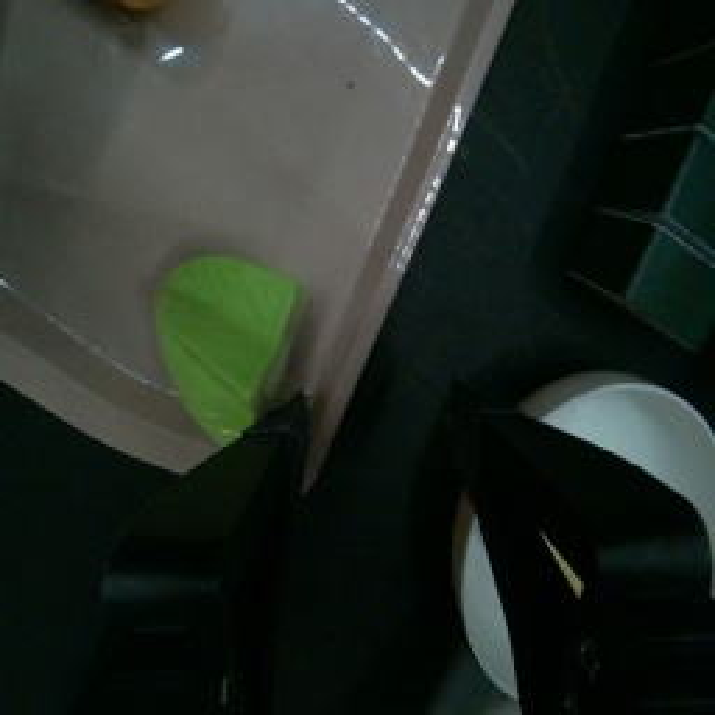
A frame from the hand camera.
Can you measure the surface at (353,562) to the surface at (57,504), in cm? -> The distance is about 11.7 centimetres.
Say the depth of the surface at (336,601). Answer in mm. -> 193 millimetres, roughly.
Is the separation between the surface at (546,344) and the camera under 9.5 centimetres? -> no
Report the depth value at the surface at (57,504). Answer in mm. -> 163 millimetres.
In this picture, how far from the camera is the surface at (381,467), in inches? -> Somewhere near 7.2 inches.
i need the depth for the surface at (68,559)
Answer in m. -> 0.168 metres or so.
